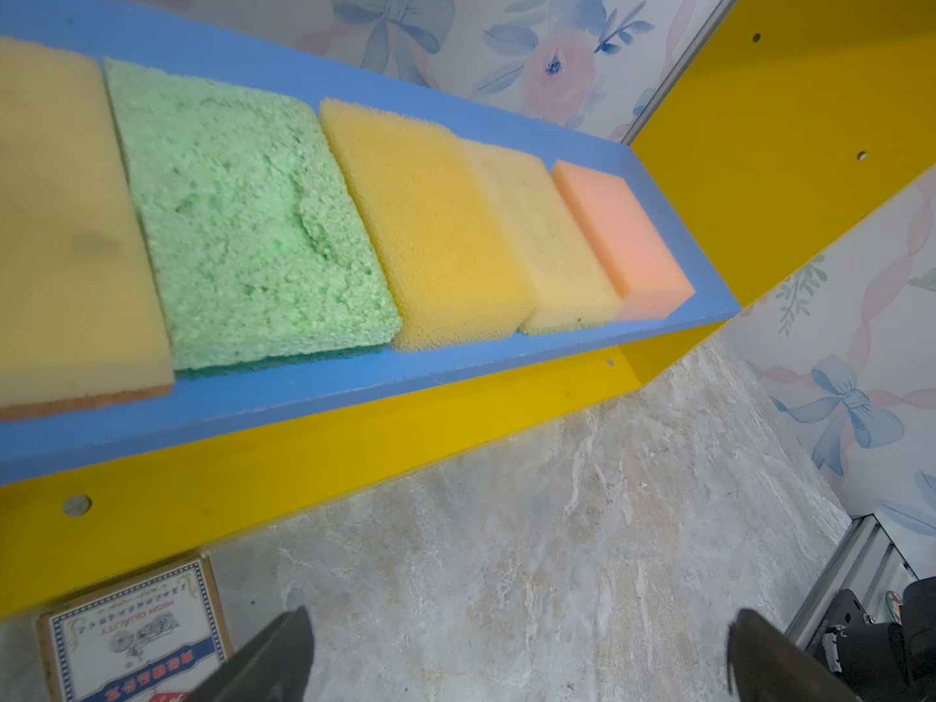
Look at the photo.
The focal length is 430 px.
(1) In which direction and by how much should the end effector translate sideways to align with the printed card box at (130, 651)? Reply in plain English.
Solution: It's 16.6 cm to the left.
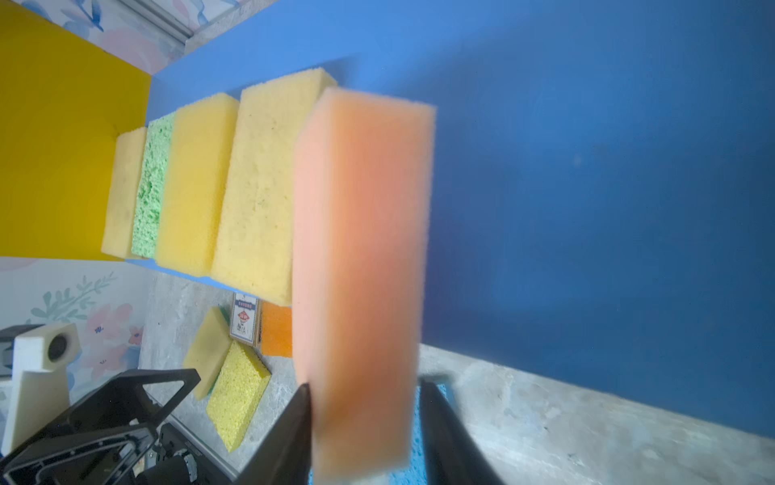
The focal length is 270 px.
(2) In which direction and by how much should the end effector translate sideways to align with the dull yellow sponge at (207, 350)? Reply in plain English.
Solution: It's 23.5 cm to the left.
